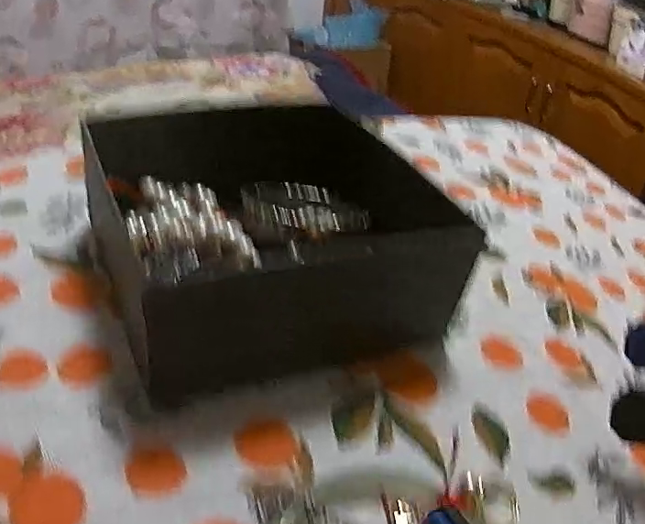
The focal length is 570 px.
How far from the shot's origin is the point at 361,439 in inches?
7.41

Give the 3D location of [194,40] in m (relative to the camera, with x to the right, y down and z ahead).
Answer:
(-0.452, -0.877, 2.051)

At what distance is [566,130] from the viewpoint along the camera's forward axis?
4.722ft

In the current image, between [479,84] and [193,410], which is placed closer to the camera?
[193,410]

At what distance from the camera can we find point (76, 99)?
1126mm

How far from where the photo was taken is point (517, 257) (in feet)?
1.017

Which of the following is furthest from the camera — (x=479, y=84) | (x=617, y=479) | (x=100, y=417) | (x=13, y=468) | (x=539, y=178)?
(x=479, y=84)

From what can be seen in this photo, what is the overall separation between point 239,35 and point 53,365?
215.6 cm

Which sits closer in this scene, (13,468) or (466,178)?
(13,468)

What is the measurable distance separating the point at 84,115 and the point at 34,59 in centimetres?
97.9

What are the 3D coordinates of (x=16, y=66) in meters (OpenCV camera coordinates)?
(-1.043, -0.754, 1.739)

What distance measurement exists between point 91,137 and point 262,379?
5.24 inches

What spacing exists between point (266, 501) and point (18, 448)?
0.272 feet

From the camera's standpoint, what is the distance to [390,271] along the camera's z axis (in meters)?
0.191

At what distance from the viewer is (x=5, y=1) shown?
1592 millimetres

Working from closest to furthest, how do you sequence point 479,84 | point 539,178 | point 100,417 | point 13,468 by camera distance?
point 13,468 → point 100,417 → point 539,178 → point 479,84

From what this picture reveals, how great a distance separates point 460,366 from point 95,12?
2025 mm

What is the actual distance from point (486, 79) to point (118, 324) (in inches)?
65.43

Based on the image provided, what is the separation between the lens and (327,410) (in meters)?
0.196

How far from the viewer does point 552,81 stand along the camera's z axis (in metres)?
1.445

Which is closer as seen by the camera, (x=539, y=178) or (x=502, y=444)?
(x=502, y=444)

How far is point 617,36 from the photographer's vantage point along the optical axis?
145.6 centimetres

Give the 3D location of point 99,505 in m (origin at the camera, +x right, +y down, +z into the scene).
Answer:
(-0.065, 0.072, 0.147)
